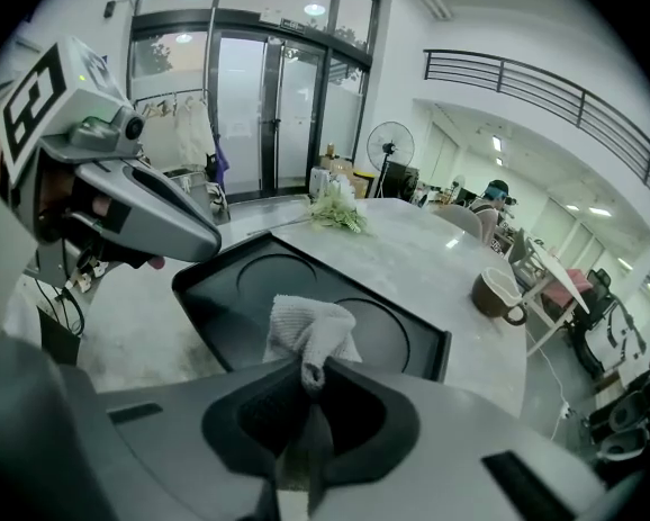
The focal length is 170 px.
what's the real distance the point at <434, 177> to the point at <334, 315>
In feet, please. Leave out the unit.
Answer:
19.5
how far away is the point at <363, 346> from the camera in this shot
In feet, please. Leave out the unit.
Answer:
0.4
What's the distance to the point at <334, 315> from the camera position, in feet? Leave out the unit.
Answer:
0.4
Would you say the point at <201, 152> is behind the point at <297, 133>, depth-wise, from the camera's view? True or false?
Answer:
False
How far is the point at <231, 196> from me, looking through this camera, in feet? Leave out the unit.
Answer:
7.5
